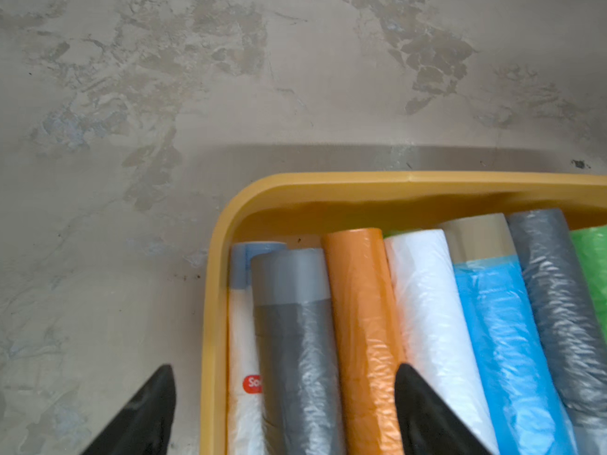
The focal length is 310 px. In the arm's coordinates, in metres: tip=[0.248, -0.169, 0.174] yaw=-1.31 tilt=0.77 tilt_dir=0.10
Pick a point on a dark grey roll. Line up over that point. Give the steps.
Dark grey roll: pixel (299, 364)
Going straight down, the gripper lands at: (263, 339)
Gap right in the image ≈ 0.020 m
Gap up in the image ≈ -0.011 m
Image right, in the arm's axes = (cos(yaw), sin(yaw)) = (cos(-1.31), sin(-1.31)) = (0.258, -0.966)
Image up, in the arm's axes = (-sin(yaw), cos(yaw)) = (0.966, 0.258)
Move = gap right × image right + gap up × image up = 0.020 × (0.258, -0.966) + (-0.011) × (0.966, 0.258) = (-0.005, -0.022) m
Target = tip + move = (0.248, -0.169) + (-0.005, -0.022) = (0.243, -0.191) m
Length of the move = √((-0.005)² + (-0.022)²) = 0.023 m
Lined up to begin with (within 0.02 m)? 0.023 ≥ 0.02, so no
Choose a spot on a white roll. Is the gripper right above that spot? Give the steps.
White roll: pixel (241, 341)
Going straight down, the gripper lands at: (263, 339)
Gap right in the image ≈ -0.011 m
Gap up in the image ≈ -0.004 m
Image right, in the arm's axes = (cos(yaw), sin(yaw)) = (cos(-1.31), sin(-1.31)) = (0.258, -0.966)
Image up, in the arm's axes = (-sin(yaw), cos(yaw)) = (0.966, 0.258)
Move = gap right × image right + gap up × image up = -0.011 × (0.258, -0.966) + (-0.004) × (0.966, 0.258) = (-0.007, 0.010) m
Target = tip + move = (0.248, -0.169) + (-0.007, 0.010) = (0.241, -0.159) m
Length of the move = √((-0.007)² + 0.010²) = 0.012 m
Lined up (within 0.02 m)? 0.012 < 0.02, so yes
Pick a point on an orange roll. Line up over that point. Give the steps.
Orange roll: pixel (362, 341)
Going straight down, the gripper lands at: (263, 339)
Gap right in the image ≈ 0.056 m
Gap up in the image ≈ -0.002 m
Image right, in the arm's axes = (cos(yaw), sin(yaw)) = (cos(-1.31), sin(-1.31)) = (0.258, -0.966)
Image up, in the arm's axes = (-sin(yaw), cos(yaw)) = (0.966, 0.258)
Move = gap right × image right + gap up × image up = 0.056 × (0.258, -0.966) + (-0.002) × (0.966, 0.258) = (0.013, -0.055) m
Target = tip + move = (0.248, -0.169) + (0.013, -0.055) = (0.261, -0.224) m
Length of the move = √(0.013² + (-0.055)²) = 0.057 m
Lined up to begin with (within 0.02 m)? 0.057 ≥ 0.02, so no
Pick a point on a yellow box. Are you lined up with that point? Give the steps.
Yellow box: pixel (410, 180)
Going straight down, the gripper lands at: (263, 339)
Gap right in the image ≈ 0.098 m
Gap up in the image ≈ 0.092 m
Image right, in the arm's axes = (cos(yaw), sin(yaw)) = (cos(-1.31), sin(-1.31)) = (0.258, -0.966)
Image up, in the arm's axes = (-sin(yaw), cos(yaw)) = (0.966, 0.258)
Move = gap right × image right + gap up × image up = 0.098 × (0.258, -0.966) + 0.092 × (0.966, 0.258) = (0.114, -0.071) m
Target = tip + move = (0.248, -0.169) + (0.114, -0.071) = (0.362, -0.240) m
Length of the move = √(0.114² + (-0.071)²) = 0.134 m
Lined up (within 0.02 m)? 0.134 ≥ 0.02, so no
